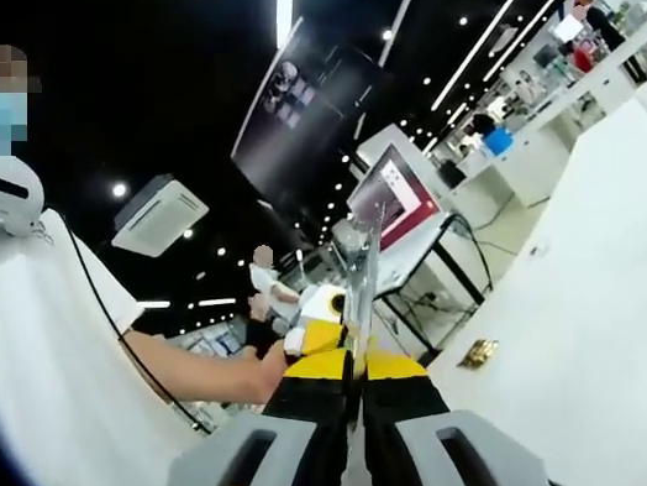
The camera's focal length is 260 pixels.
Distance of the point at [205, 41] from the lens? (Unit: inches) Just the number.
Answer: 56.3
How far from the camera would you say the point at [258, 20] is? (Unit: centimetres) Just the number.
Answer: 151.0
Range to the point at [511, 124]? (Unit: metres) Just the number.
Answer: 3.678
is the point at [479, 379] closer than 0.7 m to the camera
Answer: yes
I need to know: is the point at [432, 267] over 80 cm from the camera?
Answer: yes
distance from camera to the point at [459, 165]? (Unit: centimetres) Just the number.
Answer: 316.4
